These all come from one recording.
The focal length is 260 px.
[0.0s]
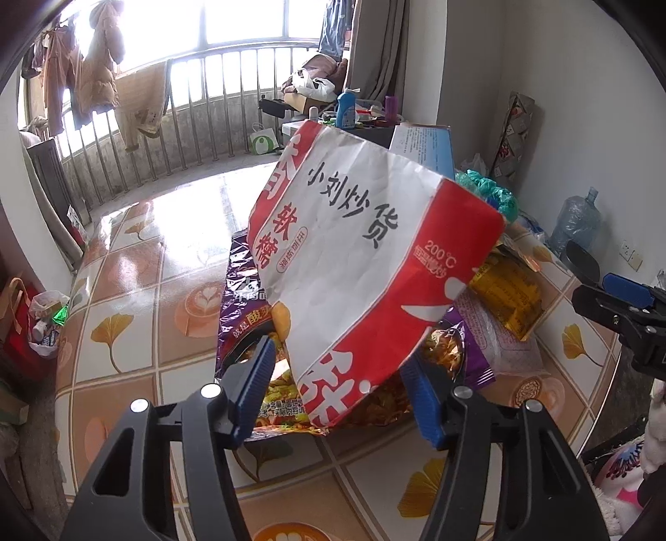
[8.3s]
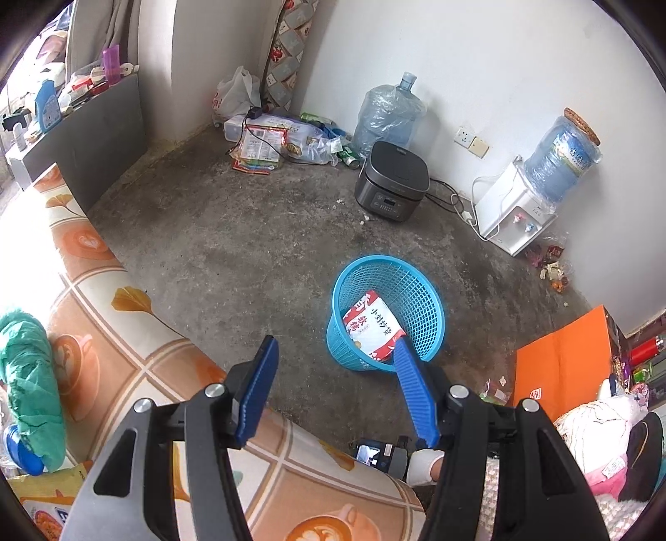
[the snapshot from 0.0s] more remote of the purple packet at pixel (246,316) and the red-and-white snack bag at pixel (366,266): the purple packet
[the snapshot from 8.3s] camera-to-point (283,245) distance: 76.5cm
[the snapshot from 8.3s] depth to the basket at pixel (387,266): 57.3cm
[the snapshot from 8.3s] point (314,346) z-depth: 63.8cm
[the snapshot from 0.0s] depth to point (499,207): 27.5cm
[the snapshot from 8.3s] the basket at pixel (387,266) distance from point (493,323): 59.7cm
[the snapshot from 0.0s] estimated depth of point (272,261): 16.8cm
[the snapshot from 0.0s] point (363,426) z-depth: 13.5cm
